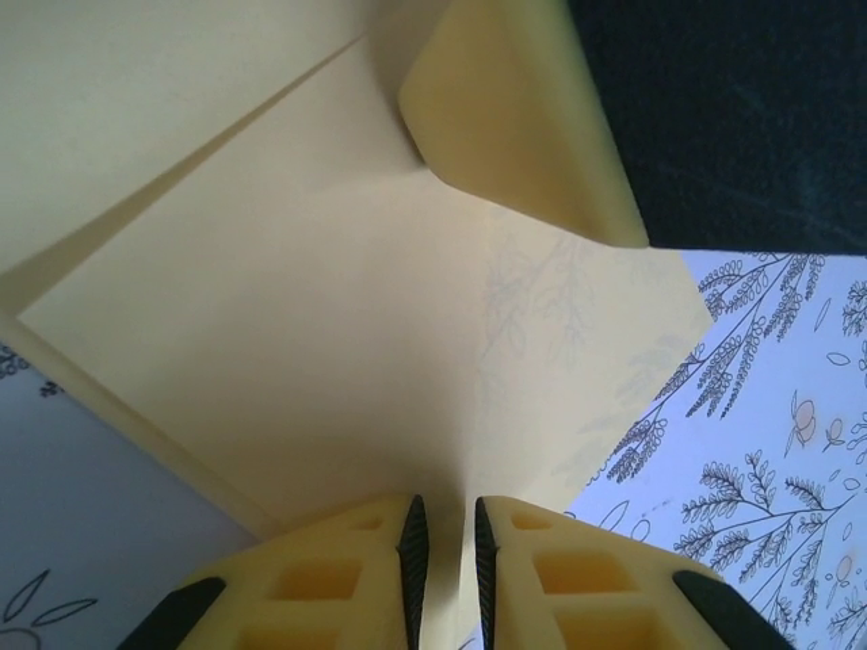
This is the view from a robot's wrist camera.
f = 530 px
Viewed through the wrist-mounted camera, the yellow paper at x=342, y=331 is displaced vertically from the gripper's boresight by 3.5 cm up.
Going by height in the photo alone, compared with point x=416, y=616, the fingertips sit higher.
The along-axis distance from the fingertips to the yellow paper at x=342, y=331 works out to 0.6 cm.
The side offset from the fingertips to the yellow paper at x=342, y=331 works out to 1.7 cm to the left.
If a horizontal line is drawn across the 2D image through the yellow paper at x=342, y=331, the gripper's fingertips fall below it.
